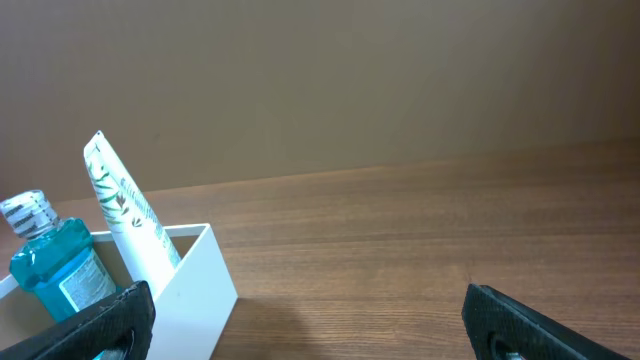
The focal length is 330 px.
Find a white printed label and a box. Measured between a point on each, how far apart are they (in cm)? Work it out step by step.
White printed label: pixel (87, 286), depth ≈ 31.0 cm
Box: pixel (196, 299), depth ≈ 28.7 cm
Gap in the image plane ≈ 11.5 cm
Depth gap = 31.0 - 28.7 = 2.3 cm
Total distance = √(gap in the image plane² + depth gap²) = √(11.5² + 2.3²) = 11.7 cm
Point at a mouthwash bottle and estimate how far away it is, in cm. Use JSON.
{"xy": [56, 268], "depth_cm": 28.6}
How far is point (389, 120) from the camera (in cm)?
57.6
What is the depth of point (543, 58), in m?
0.497
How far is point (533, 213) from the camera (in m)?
0.409
